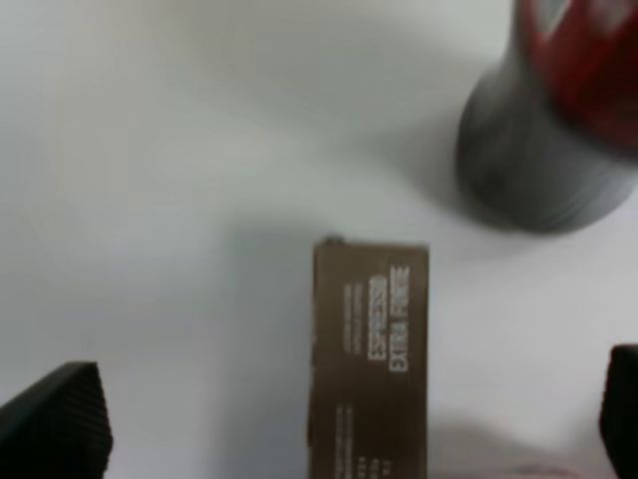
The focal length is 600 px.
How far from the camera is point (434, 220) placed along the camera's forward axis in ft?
0.711

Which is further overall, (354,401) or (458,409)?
(458,409)

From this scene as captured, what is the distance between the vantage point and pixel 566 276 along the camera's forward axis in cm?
21.3

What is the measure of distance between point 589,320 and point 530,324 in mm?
20

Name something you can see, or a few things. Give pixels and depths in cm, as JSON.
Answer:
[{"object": "carton", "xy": [369, 353], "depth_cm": 14.9}]

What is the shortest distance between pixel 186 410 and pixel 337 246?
10.3 centimetres

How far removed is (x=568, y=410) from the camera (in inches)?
8.25

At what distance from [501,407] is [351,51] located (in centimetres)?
13.7

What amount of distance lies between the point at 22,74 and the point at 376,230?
0.144 metres

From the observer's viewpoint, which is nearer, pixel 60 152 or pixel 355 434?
pixel 355 434

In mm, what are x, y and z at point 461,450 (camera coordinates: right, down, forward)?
(47, 72, 211)

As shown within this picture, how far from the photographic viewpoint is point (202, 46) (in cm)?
22.5

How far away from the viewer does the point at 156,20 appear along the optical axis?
226 mm

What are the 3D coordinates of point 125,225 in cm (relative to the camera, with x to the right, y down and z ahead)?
(-7.3, -0.7, 22.3)

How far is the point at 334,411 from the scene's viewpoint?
0.488ft

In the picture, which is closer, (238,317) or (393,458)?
(393,458)

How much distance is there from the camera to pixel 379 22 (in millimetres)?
221

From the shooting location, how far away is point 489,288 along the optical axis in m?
0.214
